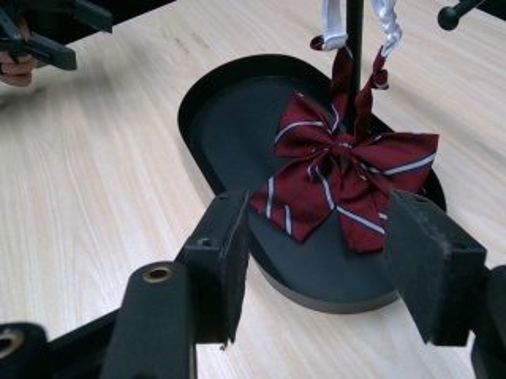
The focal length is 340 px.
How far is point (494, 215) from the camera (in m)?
0.27
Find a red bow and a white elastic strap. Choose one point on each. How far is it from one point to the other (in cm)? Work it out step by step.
Red bow: at (342, 174), depth ≈ 27.8 cm
White elastic strap: at (334, 35), depth ≈ 20.5 cm
Gap in the image plane ≈ 8.2 cm
Depth gap = 27.8 − 20.5 = 7.3 cm
Straight-line distance = √(gap in the image plane² + depth gap²) = √(8.2² + 7.3²) = 11.0 cm
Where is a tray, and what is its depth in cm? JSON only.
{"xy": [332, 280], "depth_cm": 25.2}
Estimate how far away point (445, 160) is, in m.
0.30
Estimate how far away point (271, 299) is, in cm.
25.3
